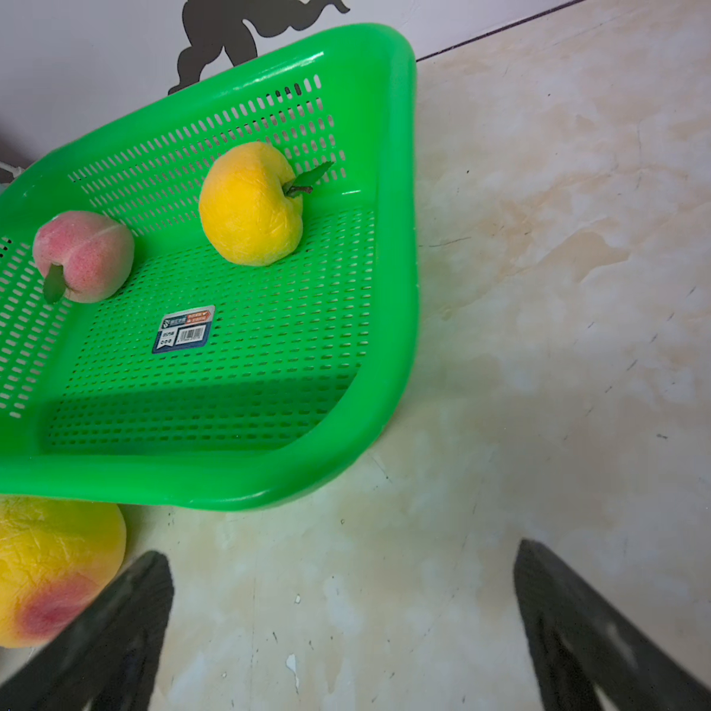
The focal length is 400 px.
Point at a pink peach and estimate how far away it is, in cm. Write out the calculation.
Location: (88, 243)
Edges: (63, 275), (113, 220)
Apparent span = √((113 − 63)² + (275 − 220)²) = 74 px
True span ≈ 6.2 cm
Depth = focal length × true span / apparent span = 400 × 6.2 / 74 = 33.5 cm
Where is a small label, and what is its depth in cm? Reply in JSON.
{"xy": [186, 327], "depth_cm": 31.9}
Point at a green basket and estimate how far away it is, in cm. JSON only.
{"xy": [25, 396], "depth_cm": 32.8}
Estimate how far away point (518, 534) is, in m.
0.18
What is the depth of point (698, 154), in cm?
22.5
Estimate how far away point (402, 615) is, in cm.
18.1
